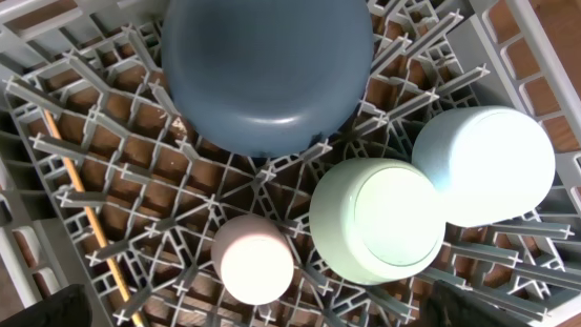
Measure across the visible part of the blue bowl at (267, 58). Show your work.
Real span ≈ 17.3 cm
Edges: (167, 78), (367, 78)
Apparent span = 367 − 167 = 200 px
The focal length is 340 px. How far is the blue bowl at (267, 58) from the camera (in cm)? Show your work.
Depth = focal length × real span / apparent span = 340 × 17.3 / 200 = 29.4 cm
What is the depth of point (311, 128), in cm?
29.3
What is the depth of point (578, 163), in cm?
31.1
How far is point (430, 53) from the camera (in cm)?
37.8
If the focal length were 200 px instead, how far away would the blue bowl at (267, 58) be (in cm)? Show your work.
Depth = focal length × real span / apparent span = 200 × 17.3 / 200 = 17.3 cm
